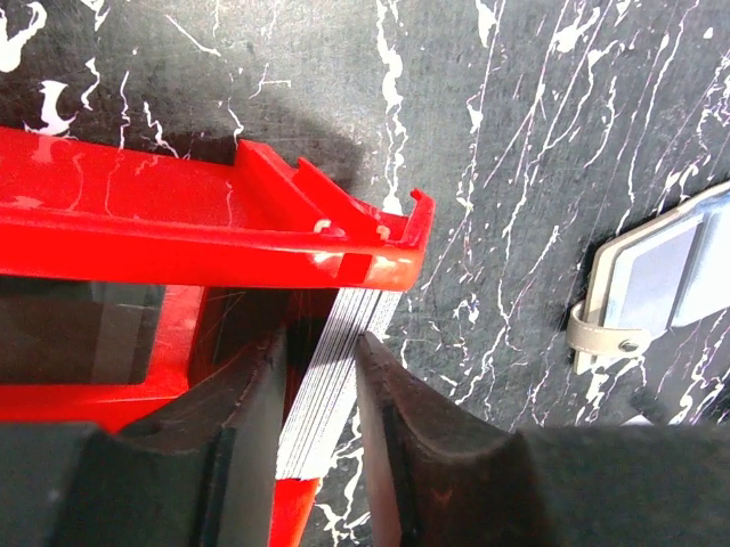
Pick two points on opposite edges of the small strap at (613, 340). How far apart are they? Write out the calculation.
Actual size ~ 4.2 cm
Opposite edges: (569, 321), (641, 353)
Size in pixels = sqrt((641 - 569)**2 + (353 - 321)**2) = 79 px
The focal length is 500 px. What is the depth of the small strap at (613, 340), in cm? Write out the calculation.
Distance = focal length * actual size / size in pixels = 500 * 4.2 / 79 = 26.6 cm
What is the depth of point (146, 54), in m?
0.135
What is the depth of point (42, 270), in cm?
7.5
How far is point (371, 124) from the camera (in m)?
0.174
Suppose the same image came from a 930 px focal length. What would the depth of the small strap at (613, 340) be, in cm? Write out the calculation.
Distance = focal length * actual size / size in pixels = 930 * 4.2 / 79 = 49.4 cm
